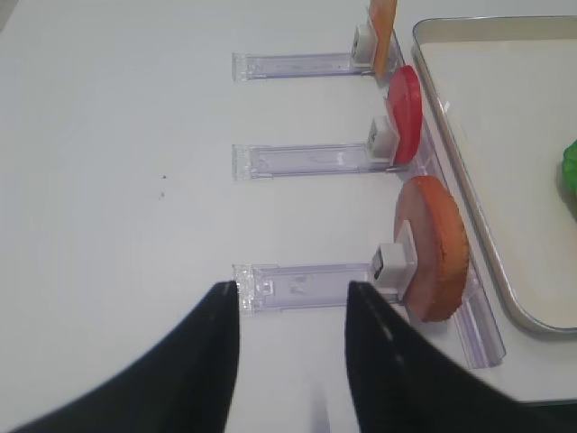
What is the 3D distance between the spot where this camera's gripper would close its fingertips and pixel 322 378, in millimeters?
205

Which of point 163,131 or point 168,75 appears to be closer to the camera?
point 163,131

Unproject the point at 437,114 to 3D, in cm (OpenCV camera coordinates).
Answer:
(14.5, -8.0, 43.3)

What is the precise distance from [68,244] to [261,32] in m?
0.324

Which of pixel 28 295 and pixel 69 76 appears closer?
pixel 28 295

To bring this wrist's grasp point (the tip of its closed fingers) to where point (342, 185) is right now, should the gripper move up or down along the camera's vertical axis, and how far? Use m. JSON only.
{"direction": "up", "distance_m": 0.038}

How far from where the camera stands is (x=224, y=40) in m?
0.521

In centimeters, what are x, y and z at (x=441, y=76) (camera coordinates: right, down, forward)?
(16.6, -13.1, 48.5)

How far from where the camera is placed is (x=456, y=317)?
327 mm

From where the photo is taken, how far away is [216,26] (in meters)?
0.536

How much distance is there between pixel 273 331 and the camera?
319 millimetres

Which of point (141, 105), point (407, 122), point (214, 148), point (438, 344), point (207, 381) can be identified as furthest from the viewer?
point (141, 105)

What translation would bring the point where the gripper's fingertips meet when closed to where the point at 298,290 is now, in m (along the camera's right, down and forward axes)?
(0.006, 0.044, 0.217)

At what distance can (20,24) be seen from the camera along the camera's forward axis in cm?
53.8

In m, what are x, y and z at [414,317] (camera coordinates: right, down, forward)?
(0.092, 0.089, 0.327)

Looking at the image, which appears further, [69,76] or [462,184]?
[69,76]

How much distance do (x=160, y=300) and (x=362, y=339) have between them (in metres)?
0.265

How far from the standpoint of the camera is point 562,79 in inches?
18.74

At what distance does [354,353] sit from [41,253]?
329mm

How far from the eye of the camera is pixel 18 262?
0.351 metres

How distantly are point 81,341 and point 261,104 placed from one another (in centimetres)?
27.1

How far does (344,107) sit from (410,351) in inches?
15.50

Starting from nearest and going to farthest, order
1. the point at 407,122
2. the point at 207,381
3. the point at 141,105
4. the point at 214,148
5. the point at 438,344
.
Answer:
1. the point at 207,381
2. the point at 438,344
3. the point at 407,122
4. the point at 214,148
5. the point at 141,105

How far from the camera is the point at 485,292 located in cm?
33.2

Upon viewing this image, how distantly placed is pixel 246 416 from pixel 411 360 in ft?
0.796

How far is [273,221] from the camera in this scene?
0.374 m

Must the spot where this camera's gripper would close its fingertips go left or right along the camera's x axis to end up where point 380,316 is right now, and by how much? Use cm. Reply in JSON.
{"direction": "right", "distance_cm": 1.9}
